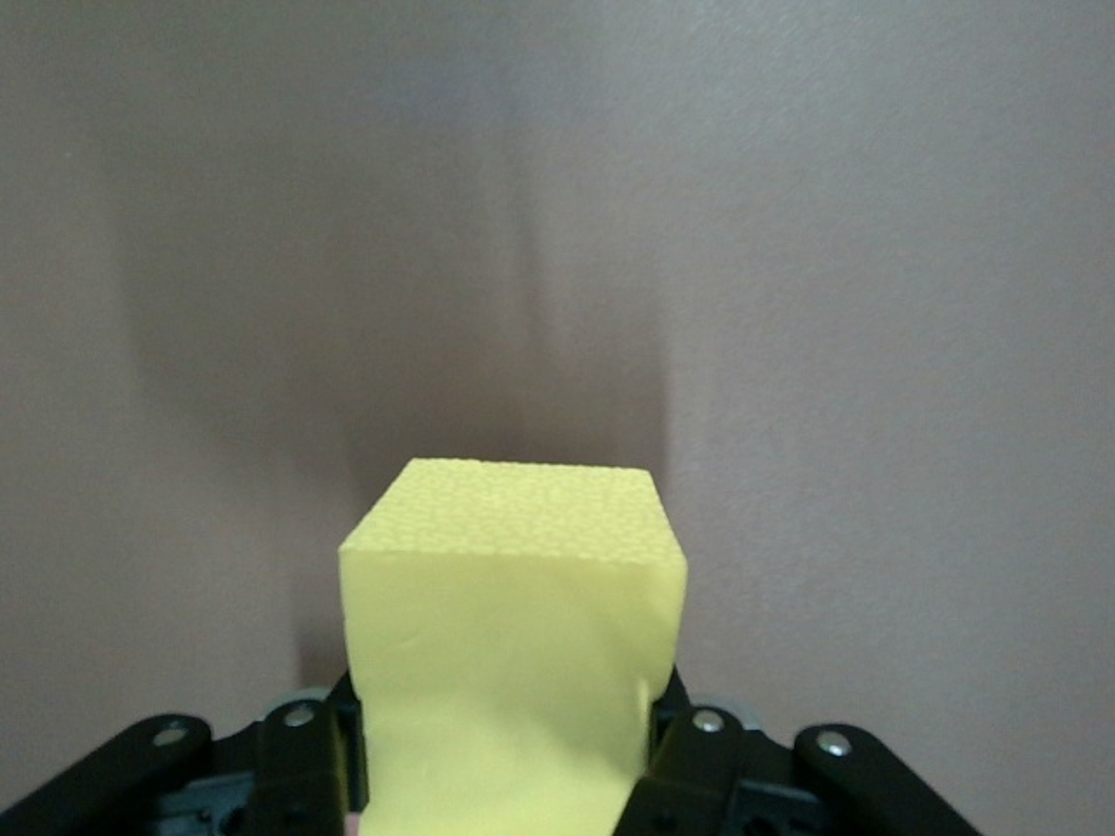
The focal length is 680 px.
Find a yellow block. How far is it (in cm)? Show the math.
Pixel: (513, 593)
Opposite edges: (347, 647), (675, 647)
Apparent span = 675 - 347 = 328 px
True span ≈ 5.6 cm
Depth = focal length * true span / apparent span = 680 * 5.6 / 328 = 11.6 cm
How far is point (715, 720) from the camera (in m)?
0.12
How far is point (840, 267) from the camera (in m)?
0.18
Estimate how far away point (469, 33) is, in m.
0.17
